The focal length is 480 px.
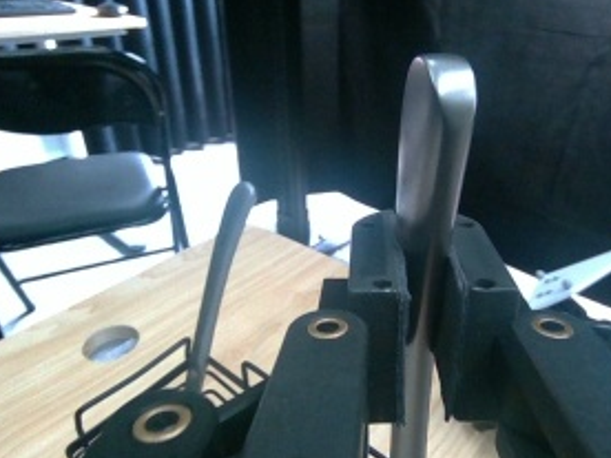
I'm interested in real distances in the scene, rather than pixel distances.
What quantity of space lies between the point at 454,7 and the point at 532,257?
2.236 feet

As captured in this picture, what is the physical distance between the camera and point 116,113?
983mm

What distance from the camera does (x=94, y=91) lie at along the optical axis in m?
0.948

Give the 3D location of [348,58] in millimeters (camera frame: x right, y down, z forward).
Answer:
(138, -530, 1497)

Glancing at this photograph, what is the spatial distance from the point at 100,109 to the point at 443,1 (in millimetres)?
846

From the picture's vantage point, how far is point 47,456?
383 millimetres

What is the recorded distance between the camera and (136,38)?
207.3 cm

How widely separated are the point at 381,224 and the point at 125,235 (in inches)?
72.78

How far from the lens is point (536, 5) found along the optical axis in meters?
1.025

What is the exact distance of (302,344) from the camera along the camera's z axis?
0.222 ft

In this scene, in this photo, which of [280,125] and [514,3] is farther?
[280,125]

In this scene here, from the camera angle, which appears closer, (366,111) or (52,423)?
(52,423)

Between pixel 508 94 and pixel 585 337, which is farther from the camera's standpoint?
pixel 508 94

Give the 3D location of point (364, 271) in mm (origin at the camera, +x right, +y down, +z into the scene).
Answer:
(10, 7, 83)

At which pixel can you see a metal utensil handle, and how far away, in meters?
(435, 171), 0.079 meters

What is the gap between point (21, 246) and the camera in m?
1.064

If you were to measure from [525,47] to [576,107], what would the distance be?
18.5 cm

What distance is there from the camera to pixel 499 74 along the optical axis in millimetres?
1140
